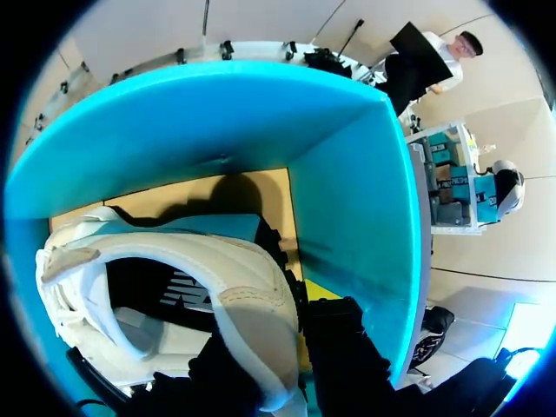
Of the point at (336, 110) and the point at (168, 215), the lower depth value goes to the point at (336, 110).
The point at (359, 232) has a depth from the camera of 10.3 centimetres.
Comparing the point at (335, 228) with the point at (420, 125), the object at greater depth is the point at (420, 125).
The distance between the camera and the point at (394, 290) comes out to 8.0 centimetres.
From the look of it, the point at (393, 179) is 7.3 centimetres from the camera.
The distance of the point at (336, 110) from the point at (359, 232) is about 6.9 centimetres.
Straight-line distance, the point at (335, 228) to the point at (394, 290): 6.0 centimetres.
